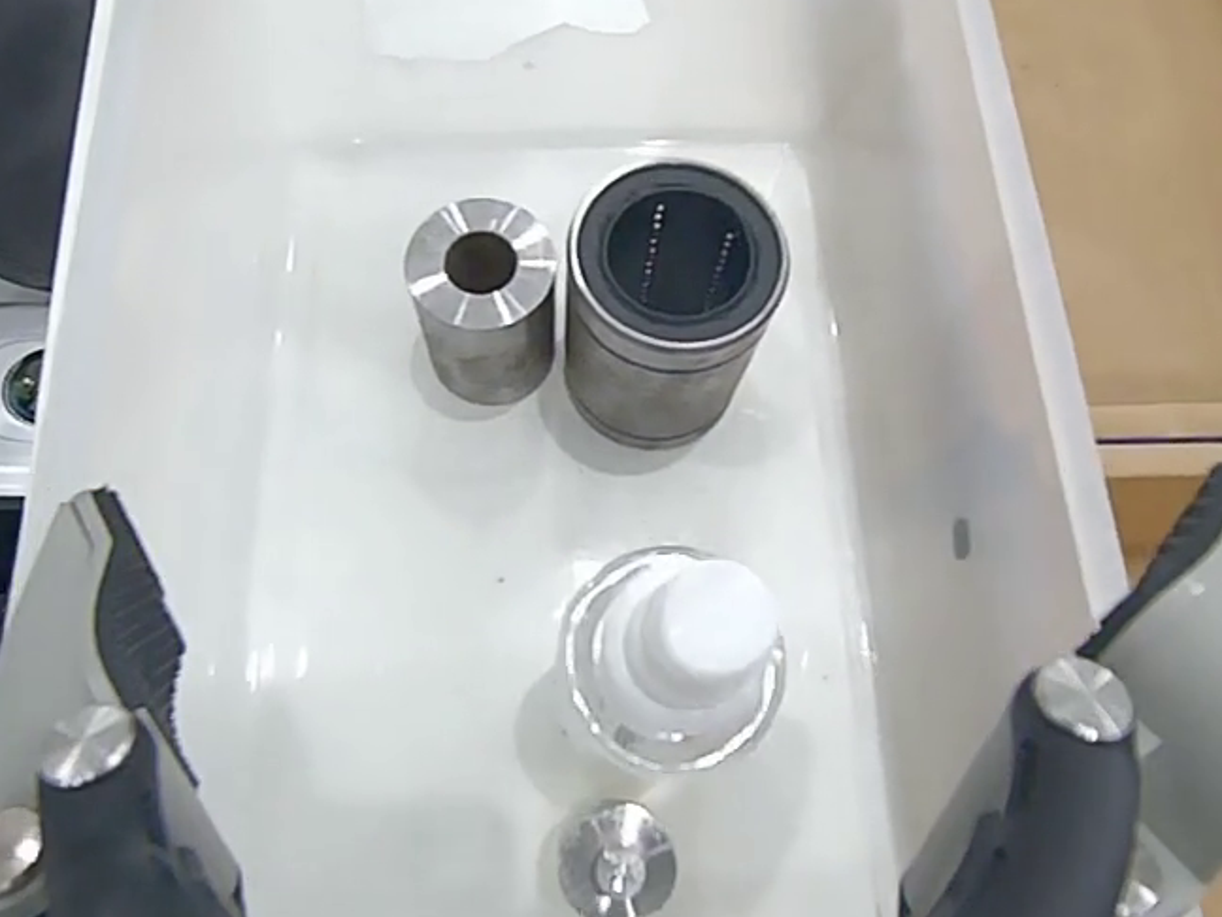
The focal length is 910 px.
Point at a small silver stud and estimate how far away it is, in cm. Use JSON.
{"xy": [613, 863], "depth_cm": 18.4}
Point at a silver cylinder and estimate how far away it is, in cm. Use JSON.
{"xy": [476, 295], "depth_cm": 22.6}
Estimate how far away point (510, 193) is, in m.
0.295
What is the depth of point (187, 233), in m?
0.236
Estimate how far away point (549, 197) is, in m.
0.295
